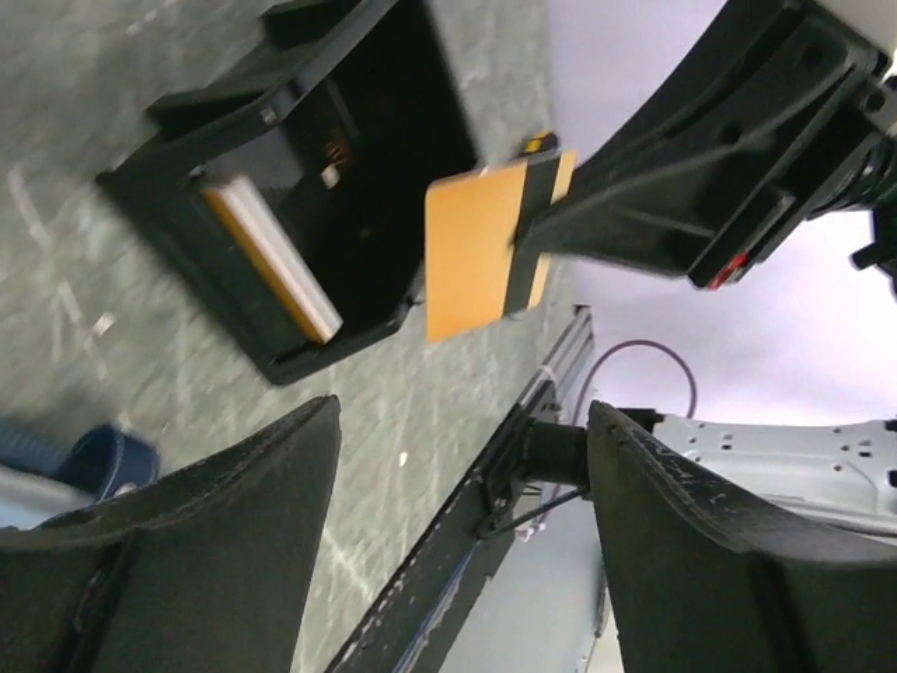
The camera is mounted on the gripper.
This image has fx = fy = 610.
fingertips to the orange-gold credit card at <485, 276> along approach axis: 82 millimeters
